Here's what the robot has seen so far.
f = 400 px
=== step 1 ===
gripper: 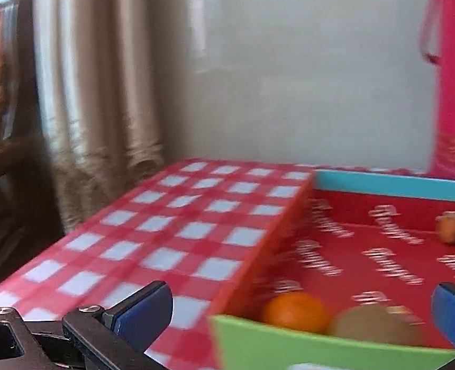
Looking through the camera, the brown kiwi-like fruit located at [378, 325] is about 19.5 cm away.
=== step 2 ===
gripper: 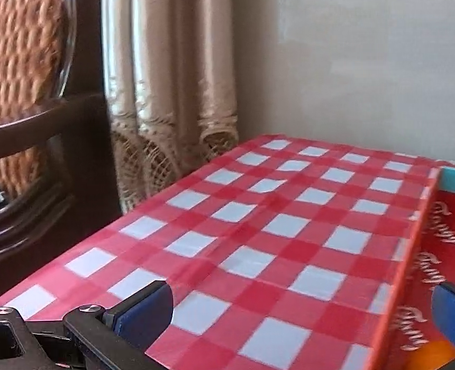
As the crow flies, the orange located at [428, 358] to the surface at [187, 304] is 15.7 cm.
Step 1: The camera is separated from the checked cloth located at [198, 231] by 41.9 cm.
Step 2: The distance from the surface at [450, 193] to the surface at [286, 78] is 36.4 cm.
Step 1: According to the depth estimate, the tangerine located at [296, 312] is 22.2 cm from the camera.
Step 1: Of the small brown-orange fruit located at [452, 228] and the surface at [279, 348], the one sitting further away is the small brown-orange fruit located at [452, 228].
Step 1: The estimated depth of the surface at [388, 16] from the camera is 51.2 cm.
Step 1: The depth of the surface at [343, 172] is 38.2 cm.
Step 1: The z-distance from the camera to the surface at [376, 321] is 19.7 cm.
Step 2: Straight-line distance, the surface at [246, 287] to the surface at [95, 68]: 53.8 cm.
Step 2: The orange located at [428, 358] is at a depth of 14.2 cm.
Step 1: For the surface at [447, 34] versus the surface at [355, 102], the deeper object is the surface at [355, 102].
